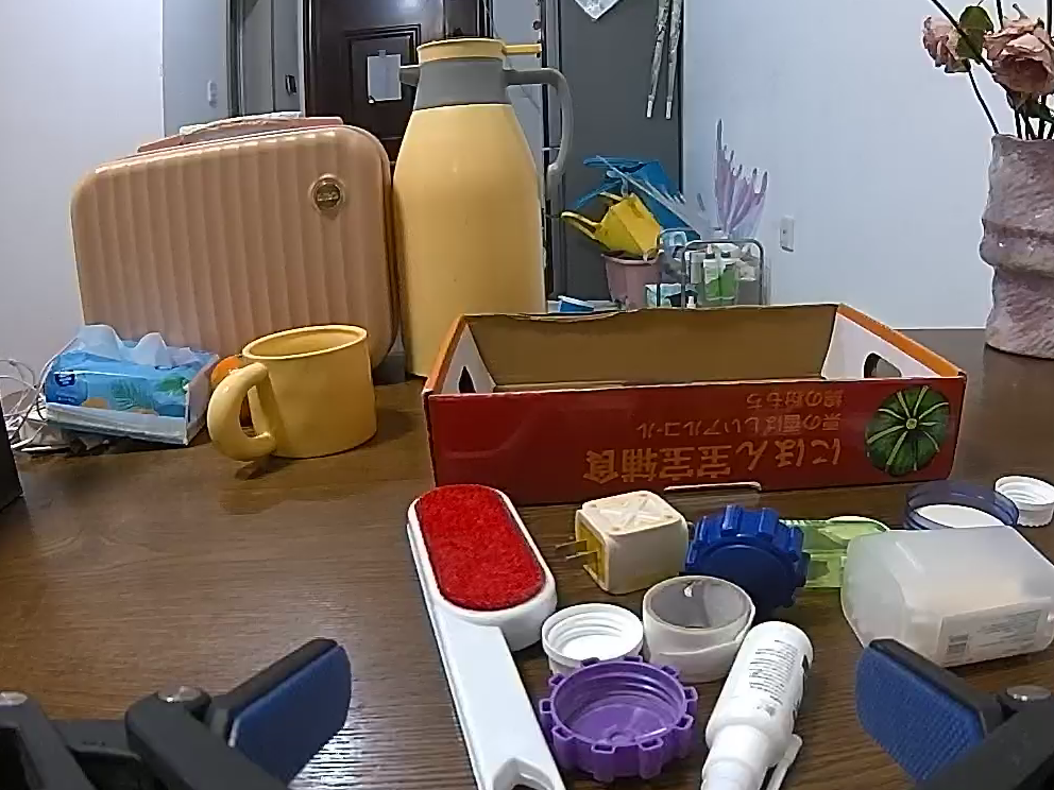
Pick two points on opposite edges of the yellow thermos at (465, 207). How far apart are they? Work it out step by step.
Real size ≈ 13.7 cm
Edges: (393, 202), (543, 213)
Size in pixels = √((543 − 393)² + (213 − 202)²) = 150 px
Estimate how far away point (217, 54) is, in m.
2.85
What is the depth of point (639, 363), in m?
0.66
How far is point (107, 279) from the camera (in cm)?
60.7
